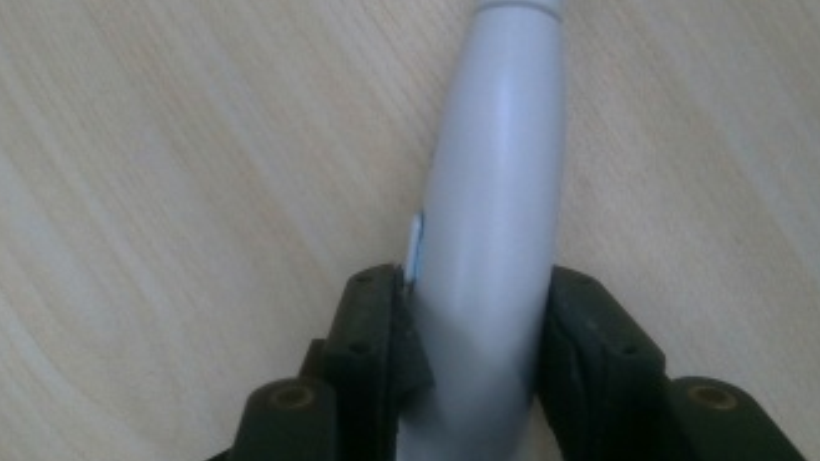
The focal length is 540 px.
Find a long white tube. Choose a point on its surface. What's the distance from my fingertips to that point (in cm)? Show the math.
Where the fingertips would meet: pixel (460, 302), depth ≈ 11.2 cm
Long white tube: pixel (482, 257), depth ≈ 8.4 cm
Ahead = object depth - fingertip depth = 8.4 - 11.2 = -2.8 cm
Right of the fingertips ≈ 0.1 cm
Down from the fingertips ≈ -0.9 cm
Distance = sqrt(ahead^2 + right^2 + down^2) = sqrt((-2.8)^2 + 0.1^2 + (-0.9)^2) = 2.9 cm
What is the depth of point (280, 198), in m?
0.12
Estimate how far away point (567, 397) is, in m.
0.08
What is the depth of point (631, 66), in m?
0.11
